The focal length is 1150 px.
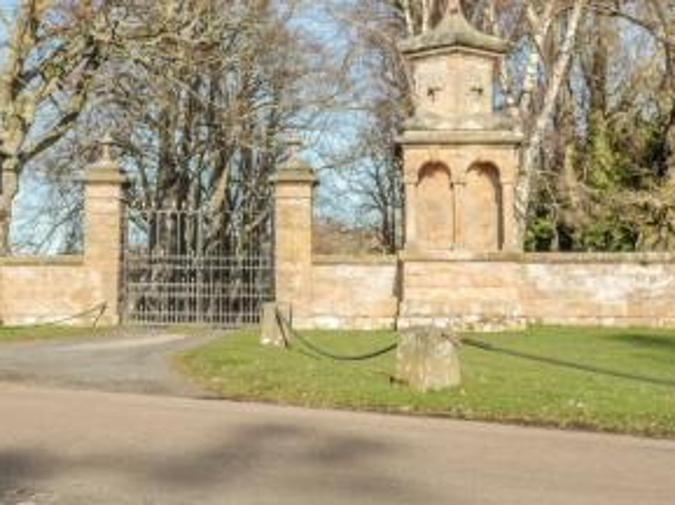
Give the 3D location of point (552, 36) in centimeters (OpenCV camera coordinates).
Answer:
(559, -564, 2982)

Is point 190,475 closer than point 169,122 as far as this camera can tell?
Yes

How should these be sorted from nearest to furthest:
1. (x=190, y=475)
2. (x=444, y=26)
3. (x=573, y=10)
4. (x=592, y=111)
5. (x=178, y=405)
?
1. (x=190, y=475)
2. (x=178, y=405)
3. (x=444, y=26)
4. (x=573, y=10)
5. (x=592, y=111)

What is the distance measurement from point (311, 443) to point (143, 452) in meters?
1.33

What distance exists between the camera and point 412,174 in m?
22.5

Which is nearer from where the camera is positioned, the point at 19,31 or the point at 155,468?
the point at 155,468

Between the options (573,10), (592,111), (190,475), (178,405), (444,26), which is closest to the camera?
(190,475)

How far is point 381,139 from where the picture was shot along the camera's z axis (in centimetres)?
3753

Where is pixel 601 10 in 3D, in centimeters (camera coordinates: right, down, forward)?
(661, -607, 2866)

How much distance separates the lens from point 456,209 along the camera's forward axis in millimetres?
22235

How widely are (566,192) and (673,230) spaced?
2.93 m

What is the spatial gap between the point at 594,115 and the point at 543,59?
2.34 m

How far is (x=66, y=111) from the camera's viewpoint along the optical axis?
29620 mm

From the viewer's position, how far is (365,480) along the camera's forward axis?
7.30 meters

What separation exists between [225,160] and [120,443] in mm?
26911

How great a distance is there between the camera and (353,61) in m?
33.6

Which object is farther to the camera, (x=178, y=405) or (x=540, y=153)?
(x=540, y=153)

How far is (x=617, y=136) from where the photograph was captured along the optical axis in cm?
3071

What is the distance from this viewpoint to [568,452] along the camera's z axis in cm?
869

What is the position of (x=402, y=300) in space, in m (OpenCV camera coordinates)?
(1.23, 0.88, 21.99)

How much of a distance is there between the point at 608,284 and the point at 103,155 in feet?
35.4

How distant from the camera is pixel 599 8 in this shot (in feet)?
94.1

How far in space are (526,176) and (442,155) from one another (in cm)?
412
